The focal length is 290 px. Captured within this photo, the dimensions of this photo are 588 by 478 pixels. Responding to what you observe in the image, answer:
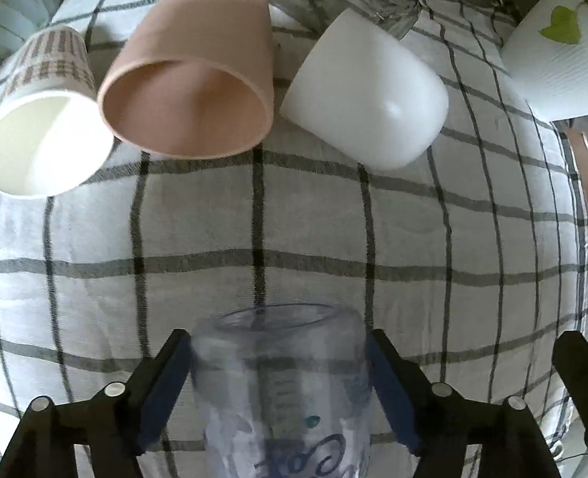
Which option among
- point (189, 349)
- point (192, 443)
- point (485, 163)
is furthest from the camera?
point (485, 163)

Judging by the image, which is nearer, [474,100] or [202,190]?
[202,190]

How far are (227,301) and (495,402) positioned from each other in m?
0.228

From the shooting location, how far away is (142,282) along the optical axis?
12.8 centimetres

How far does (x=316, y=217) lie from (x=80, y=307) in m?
0.138

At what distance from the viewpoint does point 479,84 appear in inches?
7.56

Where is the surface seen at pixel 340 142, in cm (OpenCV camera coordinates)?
(2.2, -4.6, 12.9)

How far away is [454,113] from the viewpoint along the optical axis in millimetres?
179

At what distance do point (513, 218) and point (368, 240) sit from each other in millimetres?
142

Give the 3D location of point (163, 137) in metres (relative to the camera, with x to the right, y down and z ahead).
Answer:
(-0.065, -0.053, 0.126)

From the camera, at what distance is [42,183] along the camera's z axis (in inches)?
4.22

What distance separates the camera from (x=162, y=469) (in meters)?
0.115

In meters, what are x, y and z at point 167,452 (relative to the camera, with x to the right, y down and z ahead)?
(-0.072, 0.123, 0.118)

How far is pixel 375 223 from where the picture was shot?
0.504 ft

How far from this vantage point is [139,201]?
0.429 ft

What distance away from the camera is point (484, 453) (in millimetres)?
52

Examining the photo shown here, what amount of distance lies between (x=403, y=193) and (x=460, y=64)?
6.39 inches

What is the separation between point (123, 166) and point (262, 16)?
0.106m

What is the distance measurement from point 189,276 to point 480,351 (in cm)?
20.0

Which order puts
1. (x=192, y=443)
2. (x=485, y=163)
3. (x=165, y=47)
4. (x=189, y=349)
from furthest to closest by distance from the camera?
(x=485, y=163) > (x=192, y=443) > (x=189, y=349) > (x=165, y=47)

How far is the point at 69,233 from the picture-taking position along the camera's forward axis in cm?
12.1

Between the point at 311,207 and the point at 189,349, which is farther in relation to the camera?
the point at 311,207

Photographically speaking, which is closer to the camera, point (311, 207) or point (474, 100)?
point (311, 207)
